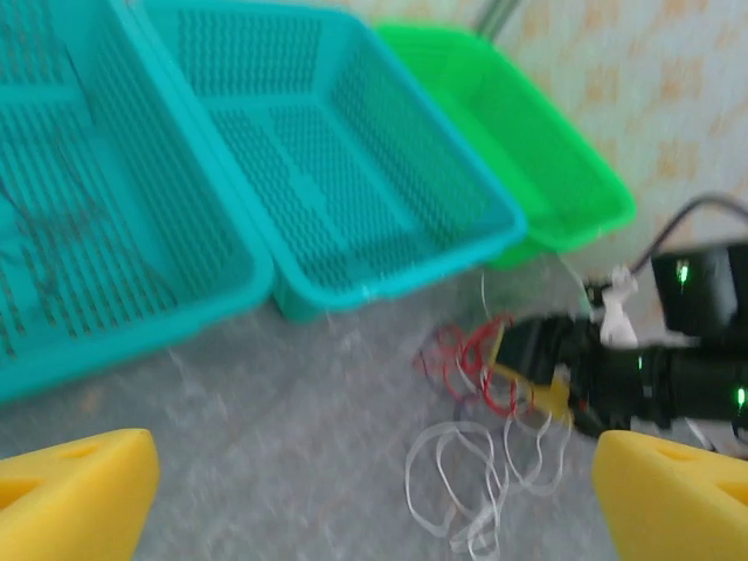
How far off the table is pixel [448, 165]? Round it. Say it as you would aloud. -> Nine centimetres.
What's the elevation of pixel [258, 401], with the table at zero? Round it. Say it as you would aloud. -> Zero centimetres.
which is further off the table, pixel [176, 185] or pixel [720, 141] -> Pixel [720, 141].
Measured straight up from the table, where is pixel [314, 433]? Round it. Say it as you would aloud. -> Zero centimetres.
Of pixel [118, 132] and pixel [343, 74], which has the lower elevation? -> Pixel [118, 132].
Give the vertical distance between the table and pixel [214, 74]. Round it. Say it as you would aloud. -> Four centimetres.
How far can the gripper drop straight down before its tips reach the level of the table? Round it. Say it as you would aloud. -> Twenty-six centimetres.
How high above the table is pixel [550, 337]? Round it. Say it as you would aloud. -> Ten centimetres.
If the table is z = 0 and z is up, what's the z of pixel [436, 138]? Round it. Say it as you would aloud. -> Nine centimetres.
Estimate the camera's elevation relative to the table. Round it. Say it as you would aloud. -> Thirty-five centimetres.
